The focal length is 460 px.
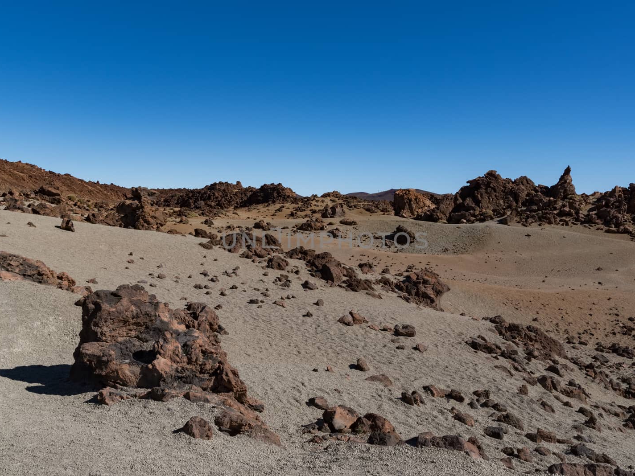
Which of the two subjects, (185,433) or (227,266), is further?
(227,266)

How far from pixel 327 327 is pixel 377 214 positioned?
31.1m

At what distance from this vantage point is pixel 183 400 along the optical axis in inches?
267

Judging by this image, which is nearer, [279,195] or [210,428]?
[210,428]

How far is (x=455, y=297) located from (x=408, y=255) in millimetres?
10503

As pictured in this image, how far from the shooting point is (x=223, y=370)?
7.43 meters

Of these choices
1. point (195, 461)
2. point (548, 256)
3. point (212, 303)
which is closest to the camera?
point (195, 461)

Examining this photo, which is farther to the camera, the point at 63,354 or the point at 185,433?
the point at 63,354

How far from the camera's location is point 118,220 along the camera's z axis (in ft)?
81.0

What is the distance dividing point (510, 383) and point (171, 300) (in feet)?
31.9

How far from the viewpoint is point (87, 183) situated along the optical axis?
7185 cm

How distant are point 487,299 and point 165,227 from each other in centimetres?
2037

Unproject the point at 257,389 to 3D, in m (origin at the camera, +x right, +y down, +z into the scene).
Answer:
(-1.11, 2.79, 8.41)

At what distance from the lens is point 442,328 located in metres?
14.8

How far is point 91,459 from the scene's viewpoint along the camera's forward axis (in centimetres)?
517

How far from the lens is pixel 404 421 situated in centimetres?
818

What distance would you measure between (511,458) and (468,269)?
2278 centimetres

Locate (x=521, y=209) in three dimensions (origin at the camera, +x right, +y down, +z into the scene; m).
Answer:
(18.71, -2.63, 41.51)

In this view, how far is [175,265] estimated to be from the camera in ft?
58.7

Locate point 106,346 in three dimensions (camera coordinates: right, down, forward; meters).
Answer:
(-3.48, 1.79, 7.57)

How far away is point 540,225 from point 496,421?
107 ft

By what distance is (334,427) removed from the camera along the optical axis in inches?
282

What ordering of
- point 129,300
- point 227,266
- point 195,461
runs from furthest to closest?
point 227,266 → point 129,300 → point 195,461
